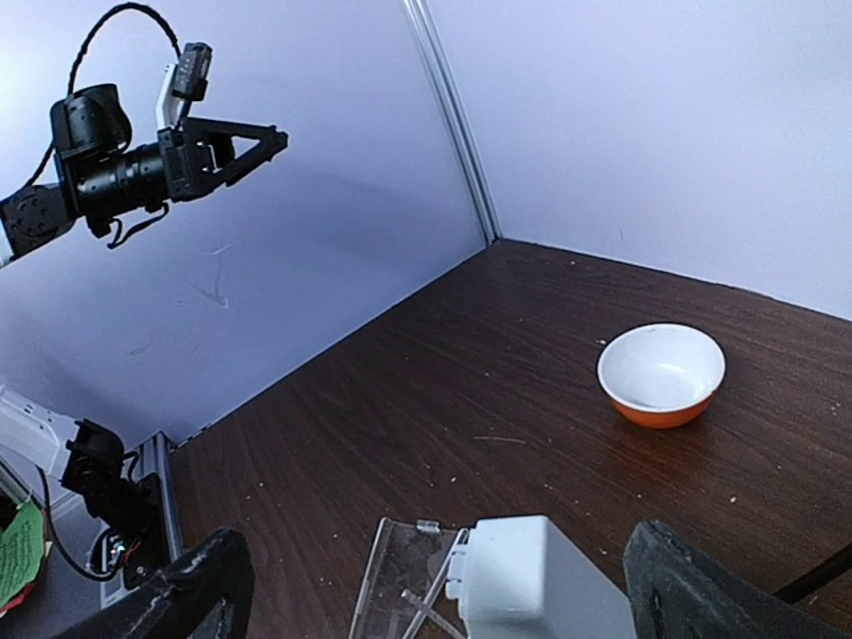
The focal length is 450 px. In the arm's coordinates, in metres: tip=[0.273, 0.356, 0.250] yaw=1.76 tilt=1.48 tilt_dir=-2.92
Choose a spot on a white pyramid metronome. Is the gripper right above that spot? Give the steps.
White pyramid metronome: pixel (539, 579)
Where the gripper would land: (485, 625)
Offset right in the picture ≈ 0.019 m
Offset up in the picture ≈ 0.012 m
Picture right, in the arm's axes = (cos(yaw), sin(yaw)) = (cos(1.76), sin(1.76)) = (-0.188, 0.982)
Picture up, in the arm's axes = (-sin(yaw), cos(yaw)) = (-0.982, -0.188)
Move = offset right × picture right + offset up × picture up = 0.019 × (-0.188, 0.982) + 0.012 × (-0.982, -0.188) = (-0.015, 0.016) m
New position = tip + move = (0.273, 0.356) + (-0.015, 0.016) = (0.258, 0.372) m
Distance to move = √((-0.015)² + 0.016²) = 0.022 m
Lined up (within 0.02 m)? 0.022 ≥ 0.02, so no
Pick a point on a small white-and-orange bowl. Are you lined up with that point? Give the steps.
Small white-and-orange bowl: pixel (662, 374)
Where the gripper would land: (485, 625)
Offset right in the picture ≈ 0.163 m
Offset up in the picture ≈ 0.270 m
Picture right, in the arm's axes = (cos(yaw), sin(yaw)) = (cos(1.76), sin(1.76)) = (-0.188, 0.982)
Picture up, in the arm's axes = (-sin(yaw), cos(yaw)) = (-0.982, -0.188)
Move = offset right × picture right + offset up × picture up = 0.163 × (-0.188, 0.982) + 0.270 × (-0.982, -0.188) = (-0.296, 0.109) m
New position = tip + move = (0.273, 0.356) + (-0.296, 0.109) = (-0.023, 0.465) m
Distance to move = √((-0.296)² + 0.109²) = 0.315 m
Lined up (within 0.02 m)? 0.315 ≥ 0.02, so no
